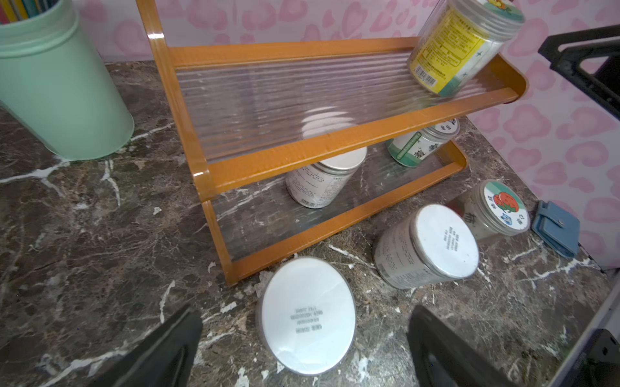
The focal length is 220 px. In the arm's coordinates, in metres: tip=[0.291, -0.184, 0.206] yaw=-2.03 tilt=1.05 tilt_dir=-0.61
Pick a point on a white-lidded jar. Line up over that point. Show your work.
White-lidded jar: pixel (427, 250)
Going straight down, the gripper lands at: (274, 325)
Offset right in the image ≈ 0.167 m
Offset up in the image ≈ 0.068 m
Image right, in the arm's axes = (cos(yaw), sin(yaw)) = (cos(-2.03), sin(-2.03)) = (-0.443, -0.896)
Image up, in the arm's axes = (-sin(yaw), cos(yaw)) = (0.896, -0.443)
Move = offset right × image right + offset up × image up = 0.167 × (-0.443, -0.896) + 0.068 × (0.896, -0.443) = (-0.013, -0.180) m
Goal = tip + move = (0.291, -0.184) + (-0.013, -0.180) = (0.278, -0.364) m
Length of the move = √((-0.013)² + (-0.180)²) = 0.180 m
Already lined up (within 0.02 m)? 0.180 ≥ 0.02, so no
